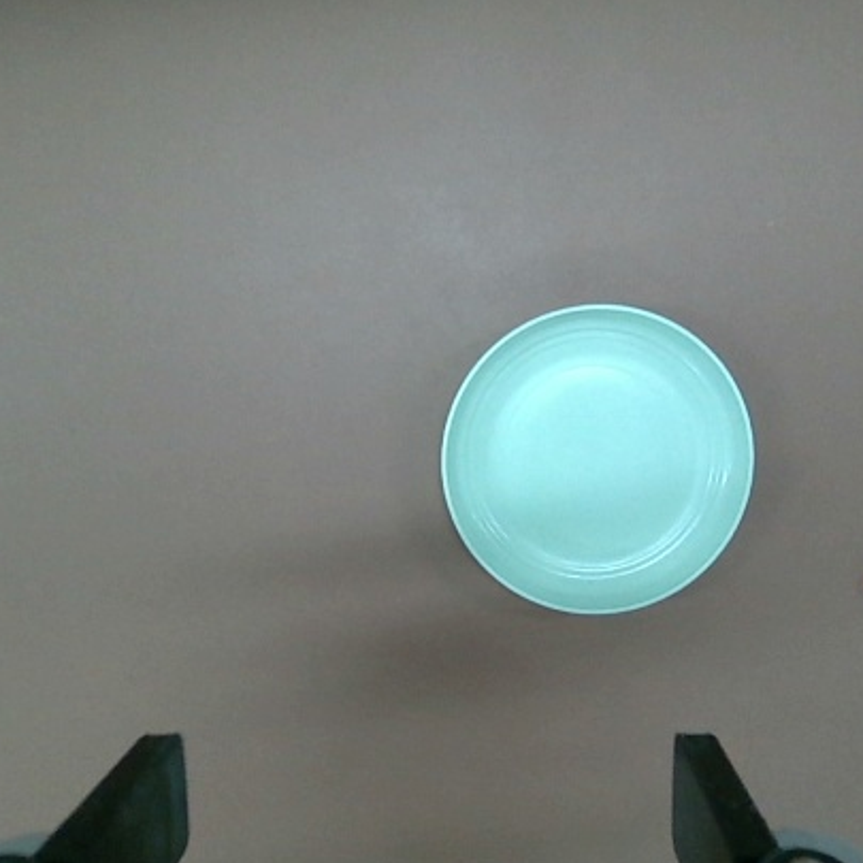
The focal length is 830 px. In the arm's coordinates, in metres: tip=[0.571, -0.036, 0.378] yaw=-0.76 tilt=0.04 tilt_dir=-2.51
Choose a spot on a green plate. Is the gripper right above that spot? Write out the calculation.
Green plate: pixel (597, 435)
Going straight down, the gripper lands at: (472, 462)
Error right in the picture ≈ 0.082 m
Error up in the picture ≈ 0.014 m
Picture right, in the arm's axes = (cos(yaw), sin(yaw)) = (cos(-0.76), sin(-0.76)) = (0.725, -0.689)
Picture up, in the arm's axes = (-sin(yaw), cos(yaw)) = (0.689, 0.725)
Move = error right * picture right + error up * picture up = 0.082 * (0.725, -0.689) + 0.014 * (0.689, 0.725) = (0.069, -0.046) m
Goal = tip + move = (0.571, -0.036) + (0.069, -0.046) = (0.640, -0.082) m
Length of the move = sqrt(0.069^2 + (-0.046)^2) = 0.083 m
Lined up (within 0.02 m)? 0.083 >= 0.02, so no
